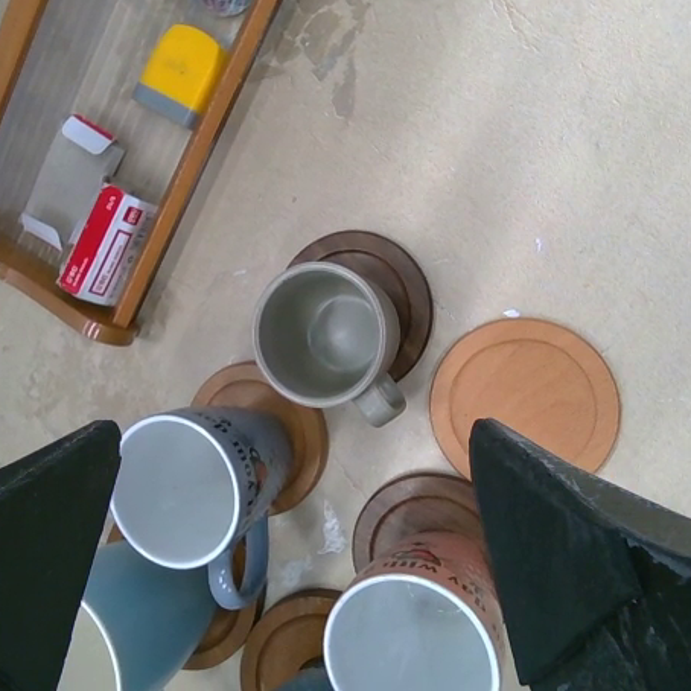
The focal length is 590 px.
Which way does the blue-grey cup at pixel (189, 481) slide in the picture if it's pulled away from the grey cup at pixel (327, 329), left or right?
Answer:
left
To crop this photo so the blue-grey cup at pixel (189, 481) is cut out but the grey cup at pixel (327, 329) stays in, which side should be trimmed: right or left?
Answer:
left
